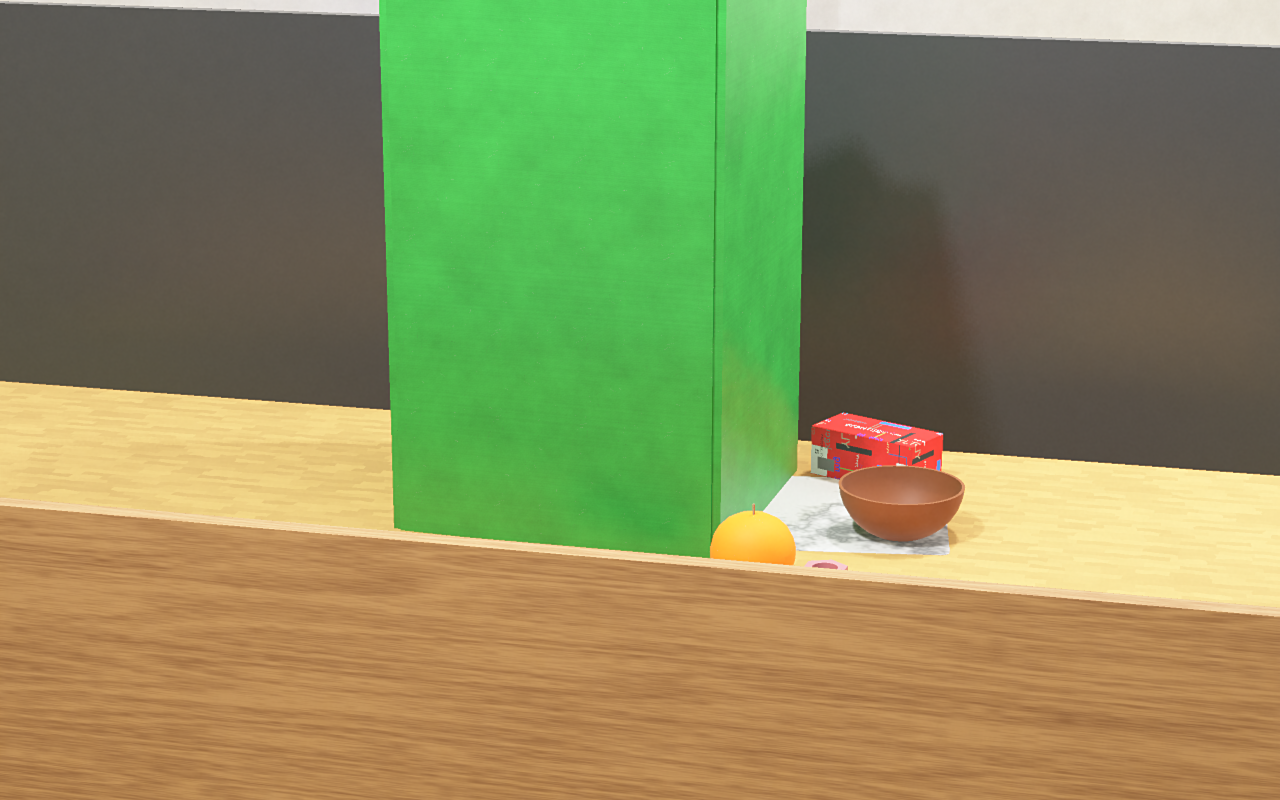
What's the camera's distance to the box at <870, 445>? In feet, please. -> 8.5 feet
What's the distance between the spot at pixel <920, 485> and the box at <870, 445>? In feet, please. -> 0.3 feet
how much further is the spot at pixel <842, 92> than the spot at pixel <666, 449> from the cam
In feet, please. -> 1.8 feet
